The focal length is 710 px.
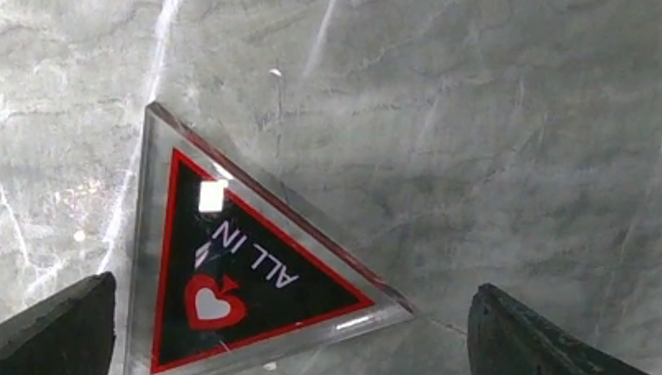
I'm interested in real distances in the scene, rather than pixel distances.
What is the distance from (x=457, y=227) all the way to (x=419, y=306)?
0.02 meters

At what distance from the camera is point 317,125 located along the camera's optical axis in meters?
0.15

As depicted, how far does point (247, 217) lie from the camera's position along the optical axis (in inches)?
6.09

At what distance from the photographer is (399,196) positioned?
153mm

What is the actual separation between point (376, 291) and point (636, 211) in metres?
0.06

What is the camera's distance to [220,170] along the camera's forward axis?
15.2 centimetres

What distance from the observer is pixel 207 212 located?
0.15 meters

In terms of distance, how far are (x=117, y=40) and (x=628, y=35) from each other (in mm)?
103

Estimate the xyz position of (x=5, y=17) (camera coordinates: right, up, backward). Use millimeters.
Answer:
(-66, 35, -144)

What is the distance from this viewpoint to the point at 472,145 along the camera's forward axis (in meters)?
0.15

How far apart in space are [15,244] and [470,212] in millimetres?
102

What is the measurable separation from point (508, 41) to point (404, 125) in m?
0.03

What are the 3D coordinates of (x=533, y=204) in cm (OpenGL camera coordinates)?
(4.3, -0.4, -15.3)

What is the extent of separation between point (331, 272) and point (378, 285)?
11 mm

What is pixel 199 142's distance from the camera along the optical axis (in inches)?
5.93

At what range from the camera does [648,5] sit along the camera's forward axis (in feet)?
0.46

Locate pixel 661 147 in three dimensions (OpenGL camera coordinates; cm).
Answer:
(6.9, 0.8, -14.9)

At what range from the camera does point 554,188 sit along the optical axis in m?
0.15
